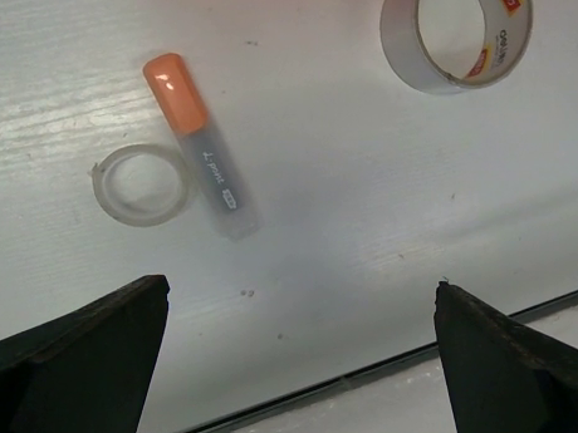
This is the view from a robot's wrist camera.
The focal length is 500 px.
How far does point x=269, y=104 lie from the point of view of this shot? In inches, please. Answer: The camera is separated from point x=269, y=104 by 12.5 in.
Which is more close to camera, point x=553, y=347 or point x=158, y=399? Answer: Checking point x=553, y=347 against point x=158, y=399, the one with less depth is point x=553, y=347.
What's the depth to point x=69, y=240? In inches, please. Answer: The z-distance from the camera to point x=69, y=240 is 11.9 in.
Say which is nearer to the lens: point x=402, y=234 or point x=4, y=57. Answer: Between point x=402, y=234 and point x=4, y=57, the one that comes first in depth is point x=4, y=57.
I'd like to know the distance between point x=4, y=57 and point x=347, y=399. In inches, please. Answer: distance from point x=4, y=57 to point x=347, y=399 is roughly 12.2 in
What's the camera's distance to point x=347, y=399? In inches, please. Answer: The z-distance from the camera to point x=347, y=399 is 14.2 in.
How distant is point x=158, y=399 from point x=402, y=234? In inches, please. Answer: The estimated distance from point x=158, y=399 to point x=402, y=234 is 8.0 in.
